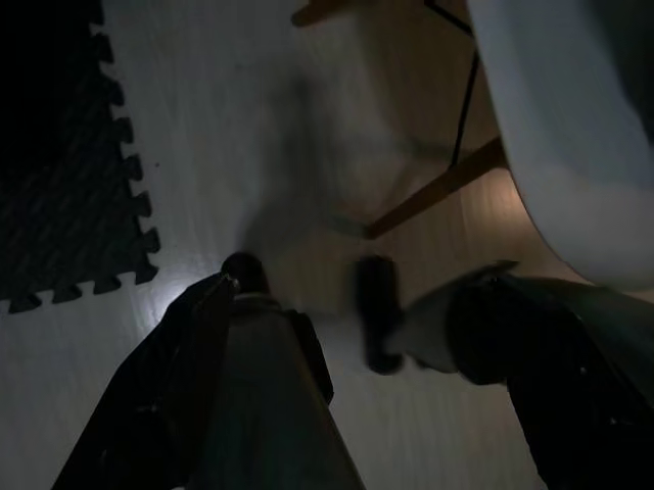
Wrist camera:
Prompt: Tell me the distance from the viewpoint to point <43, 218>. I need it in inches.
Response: Around 21.1 in.

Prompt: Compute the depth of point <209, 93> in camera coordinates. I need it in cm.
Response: About 59.1 cm.

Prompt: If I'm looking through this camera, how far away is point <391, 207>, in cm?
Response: Close to 68.0 cm.

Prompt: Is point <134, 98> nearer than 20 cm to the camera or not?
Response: No

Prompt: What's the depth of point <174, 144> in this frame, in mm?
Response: Close to 580 mm.

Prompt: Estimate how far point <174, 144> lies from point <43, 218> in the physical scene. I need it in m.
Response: It comes to 0.193 m.

